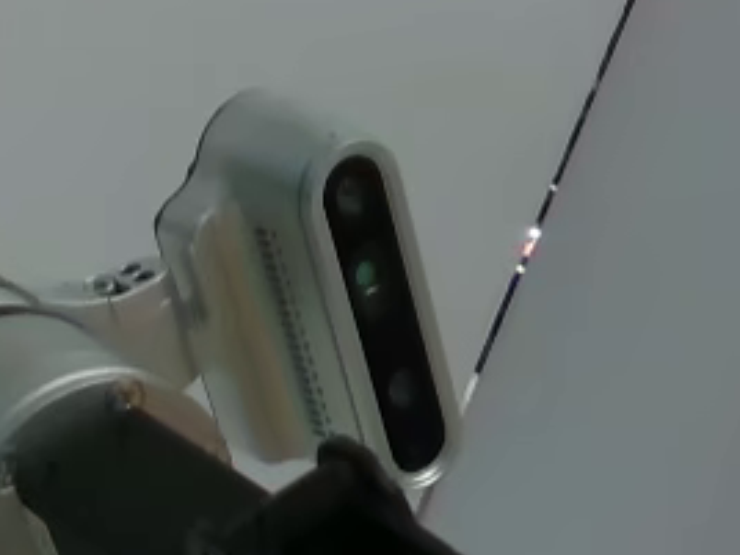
distance camera the spot at pixel (503,412)
Reply in plain English.
Measured from the camera, the spot at pixel (503,412) is 90.8 cm away.

How long would a straight line from the spot at pixel (713,42) to the spot at pixel (572,197) be? Reply in plain English.
The distance of the spot at pixel (713,42) from the spot at pixel (572,197) is about 11.5 cm.

How far would I have to move to get from the spot at pixel (285,75) to the spot at pixel (379,131) in a straight line? Reply in plain English.
The estimated distance from the spot at pixel (379,131) to the spot at pixel (285,75) is 6.3 cm.

camera to the spot at pixel (379,131) distance pls
Reply in plain English.
The picture puts the spot at pixel (379,131) at a depth of 90.8 cm.

What's the straight distance from the spot at pixel (559,487) over to the spot at pixel (503,412)? Reply in plain English.
The distance from the spot at pixel (559,487) to the spot at pixel (503,412) is 7.1 cm.

Report the depth value at the spot at pixel (572,197). Reply in plain English.
The depth of the spot at pixel (572,197) is 93.8 cm.

Guess how far the spot at pixel (285,75) is from the lens. Reply in plain English.
The picture puts the spot at pixel (285,75) at a depth of 88.1 cm.

Is it more than 40 cm from the camera to the spot at pixel (559,487)?
Yes.

